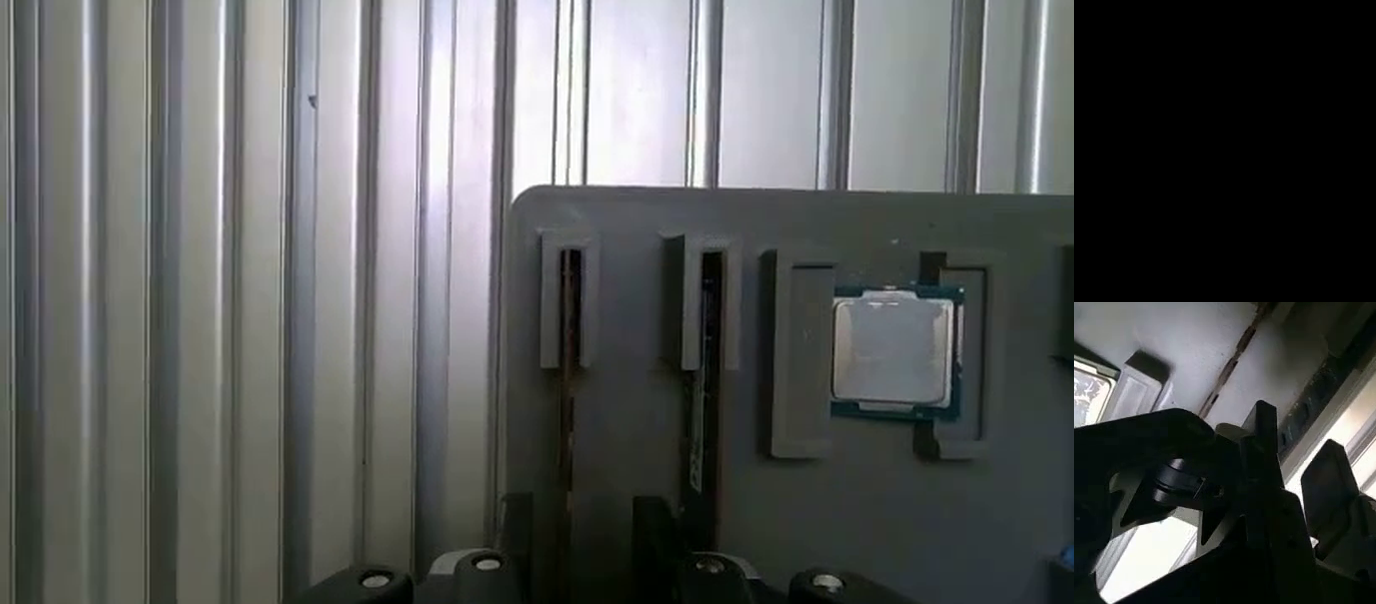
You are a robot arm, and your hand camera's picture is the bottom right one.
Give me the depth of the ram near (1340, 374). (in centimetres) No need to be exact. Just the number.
15
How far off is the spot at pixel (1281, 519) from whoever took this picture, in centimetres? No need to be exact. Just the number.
9
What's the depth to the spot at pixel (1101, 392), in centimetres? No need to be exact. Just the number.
18
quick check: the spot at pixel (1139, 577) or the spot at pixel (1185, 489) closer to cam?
spot at pixel (1185, 489)
